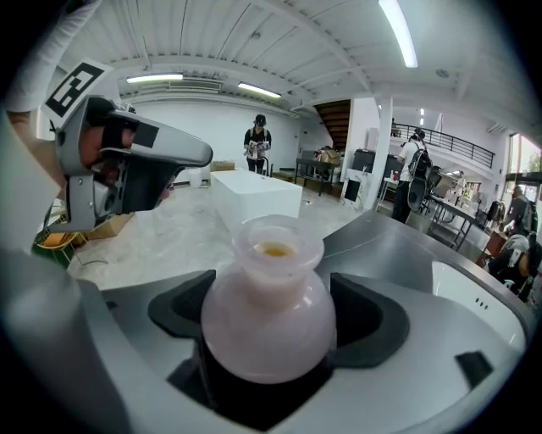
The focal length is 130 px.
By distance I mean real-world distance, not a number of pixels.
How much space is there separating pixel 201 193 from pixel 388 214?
4290 mm

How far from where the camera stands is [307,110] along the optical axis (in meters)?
3.678

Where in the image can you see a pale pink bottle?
[269, 319]

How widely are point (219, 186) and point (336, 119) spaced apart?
14.098ft

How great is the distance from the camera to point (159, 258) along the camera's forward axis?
0.992 metres

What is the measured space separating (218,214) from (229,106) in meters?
3.565

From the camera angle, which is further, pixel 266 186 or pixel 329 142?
pixel 329 142

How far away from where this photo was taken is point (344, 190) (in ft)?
8.200

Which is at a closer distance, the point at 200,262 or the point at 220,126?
the point at 200,262

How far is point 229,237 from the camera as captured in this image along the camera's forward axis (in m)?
1.414

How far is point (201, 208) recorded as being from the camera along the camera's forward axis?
2.089 m

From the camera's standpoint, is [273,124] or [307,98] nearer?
[307,98]

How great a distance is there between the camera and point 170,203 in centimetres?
222.3

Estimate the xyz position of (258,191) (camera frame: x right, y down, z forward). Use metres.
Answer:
(-0.101, -0.178, 1.091)

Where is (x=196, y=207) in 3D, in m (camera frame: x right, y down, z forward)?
(-1.324, -0.096, 2.114)

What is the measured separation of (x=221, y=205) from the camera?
1.617 m

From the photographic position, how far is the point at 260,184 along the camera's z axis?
4.452 feet

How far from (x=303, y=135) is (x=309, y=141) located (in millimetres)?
427
